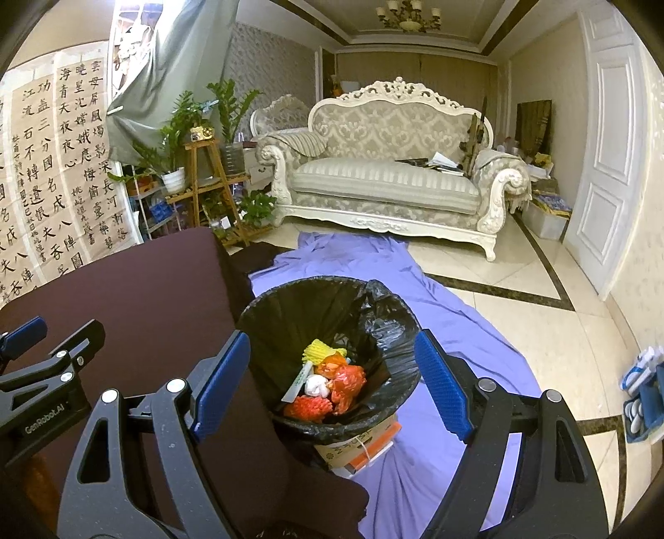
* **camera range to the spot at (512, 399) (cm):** 6.2
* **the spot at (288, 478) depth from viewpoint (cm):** 13.4
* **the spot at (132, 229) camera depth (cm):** 109.3
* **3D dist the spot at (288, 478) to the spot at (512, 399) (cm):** 15.7
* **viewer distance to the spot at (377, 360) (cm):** 36.8
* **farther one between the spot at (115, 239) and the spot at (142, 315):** spot at (115, 239)
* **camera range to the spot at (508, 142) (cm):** 309.0
